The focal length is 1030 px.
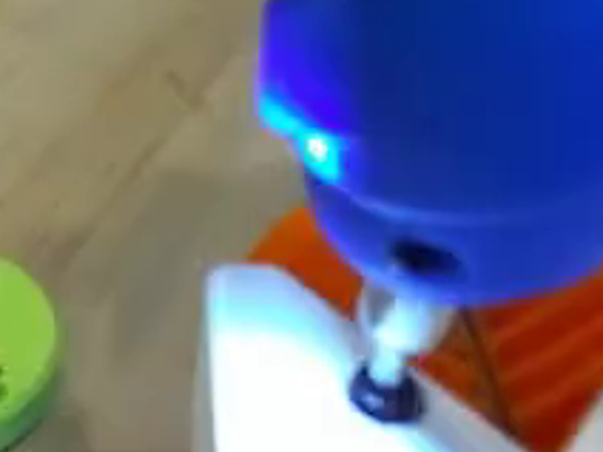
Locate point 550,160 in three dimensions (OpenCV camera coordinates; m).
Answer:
(0.027, -0.008, 0.120)

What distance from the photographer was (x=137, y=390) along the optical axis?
1.203 ft

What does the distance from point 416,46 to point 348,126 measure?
0.014 meters

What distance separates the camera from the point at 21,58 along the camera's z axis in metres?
0.516

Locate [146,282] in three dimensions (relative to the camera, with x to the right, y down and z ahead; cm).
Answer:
(-6.2, 2.2, 40.8)

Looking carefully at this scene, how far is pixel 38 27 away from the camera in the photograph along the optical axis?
543mm

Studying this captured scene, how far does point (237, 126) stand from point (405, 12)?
397 mm

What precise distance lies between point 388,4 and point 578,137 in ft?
0.087

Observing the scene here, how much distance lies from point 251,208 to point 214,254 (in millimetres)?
36

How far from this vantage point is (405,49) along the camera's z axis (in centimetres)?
11.1

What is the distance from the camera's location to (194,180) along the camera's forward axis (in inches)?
18.30

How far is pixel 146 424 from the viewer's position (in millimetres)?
356

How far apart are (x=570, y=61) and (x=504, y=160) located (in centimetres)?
1.5

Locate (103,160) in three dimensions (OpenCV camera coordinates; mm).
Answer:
(-90, -30, 464)

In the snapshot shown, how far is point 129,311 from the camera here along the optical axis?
39.6 centimetres

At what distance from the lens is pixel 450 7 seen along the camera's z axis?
0.107 m

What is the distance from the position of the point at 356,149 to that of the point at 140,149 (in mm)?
361

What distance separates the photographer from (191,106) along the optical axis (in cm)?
50.8
